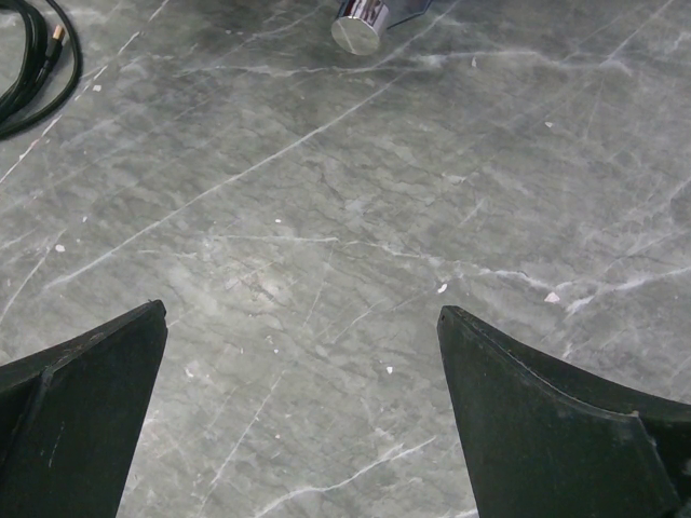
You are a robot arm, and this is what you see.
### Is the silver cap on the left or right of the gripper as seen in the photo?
Right

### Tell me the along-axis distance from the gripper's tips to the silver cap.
Around 22.0 cm

